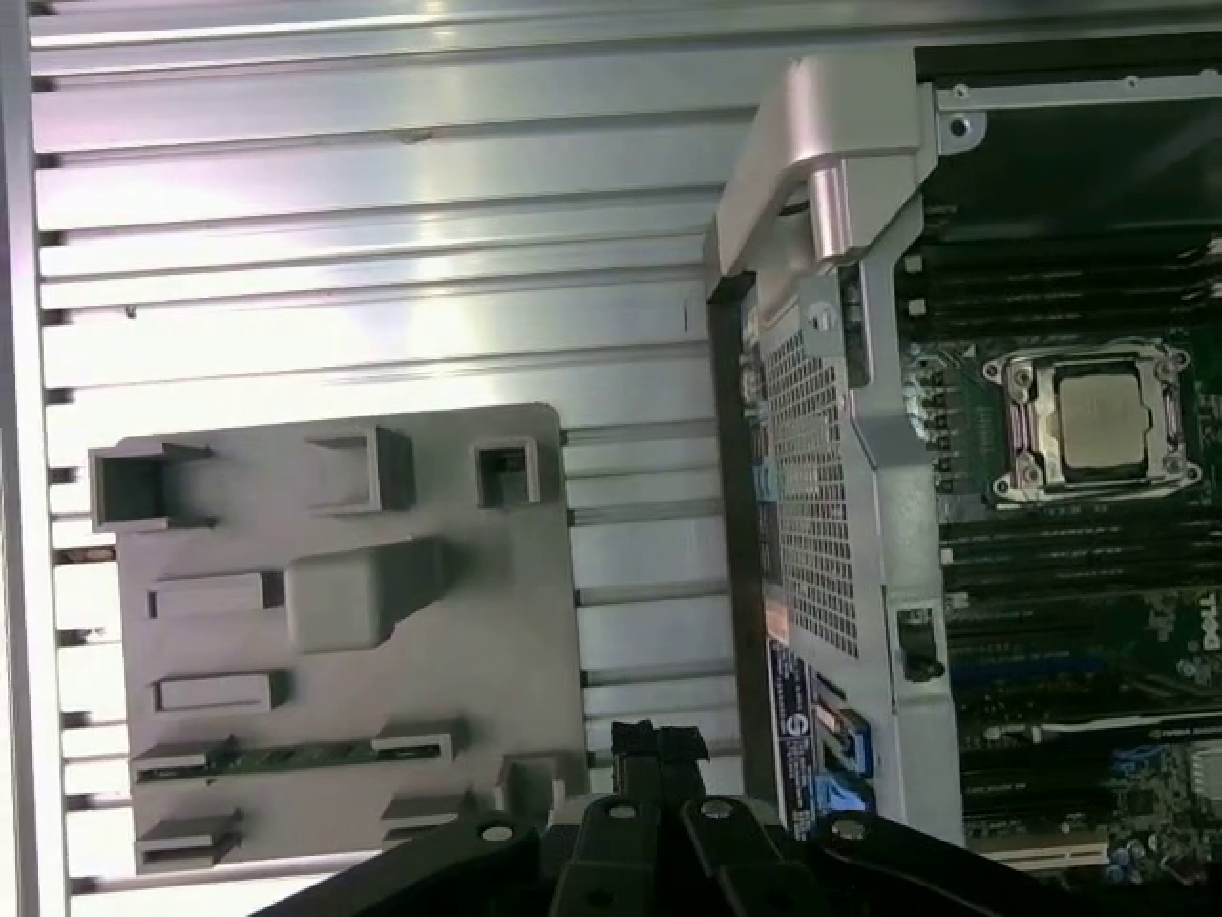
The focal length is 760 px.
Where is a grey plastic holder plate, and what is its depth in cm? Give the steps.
Pixel: (468, 686)
Opposite edges: (124, 656), (573, 616)
Apparent span = sqrt((573 - 124)^2 + (656 - 616)^2) = 451 px
Physical span: about 21.6 cm
Depth = focal length * physical span / apparent span = 760 * 21.6 / 451 = 36.4 cm
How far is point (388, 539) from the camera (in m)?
0.36
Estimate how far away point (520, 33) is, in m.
0.39
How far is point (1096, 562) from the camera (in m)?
0.36
